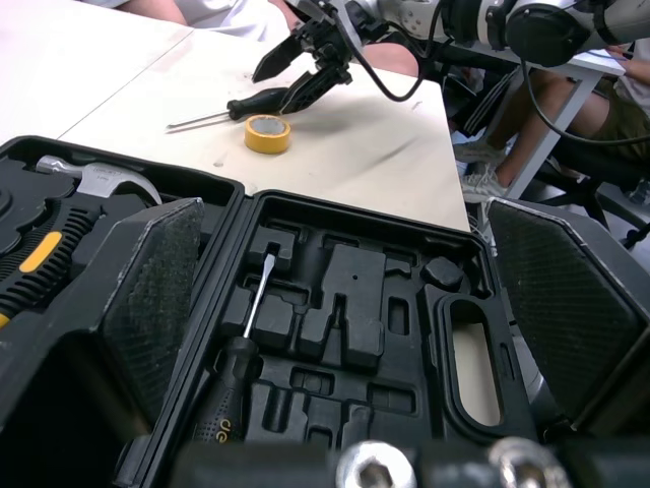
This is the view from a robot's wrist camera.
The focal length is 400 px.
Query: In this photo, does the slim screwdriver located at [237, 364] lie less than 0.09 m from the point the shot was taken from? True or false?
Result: false
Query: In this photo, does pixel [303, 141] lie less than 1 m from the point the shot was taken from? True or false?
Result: true
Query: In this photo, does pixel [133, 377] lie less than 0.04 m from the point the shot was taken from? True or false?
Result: false
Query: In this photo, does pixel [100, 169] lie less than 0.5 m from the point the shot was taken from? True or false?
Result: true
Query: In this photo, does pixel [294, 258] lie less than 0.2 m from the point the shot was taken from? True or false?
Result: false
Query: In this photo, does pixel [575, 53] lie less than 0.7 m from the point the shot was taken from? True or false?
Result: true
